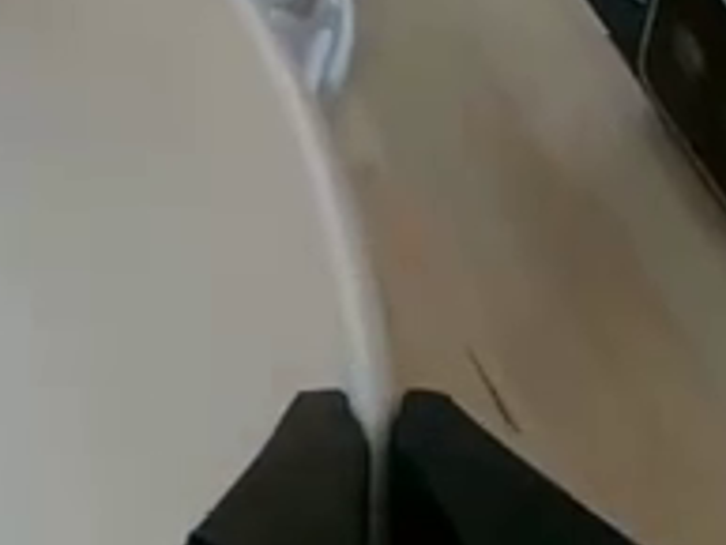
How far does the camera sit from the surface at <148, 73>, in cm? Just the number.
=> 14
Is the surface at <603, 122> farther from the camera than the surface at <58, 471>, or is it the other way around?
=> surface at <603, 122>
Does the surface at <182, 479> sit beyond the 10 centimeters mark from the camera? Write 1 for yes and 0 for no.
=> 1
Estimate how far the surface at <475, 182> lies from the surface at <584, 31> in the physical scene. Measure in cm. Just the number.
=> 4
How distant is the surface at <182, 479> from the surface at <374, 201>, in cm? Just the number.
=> 14
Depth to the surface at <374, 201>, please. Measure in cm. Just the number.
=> 27
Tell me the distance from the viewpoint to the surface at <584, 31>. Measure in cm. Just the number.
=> 28
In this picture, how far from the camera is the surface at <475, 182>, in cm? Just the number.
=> 27
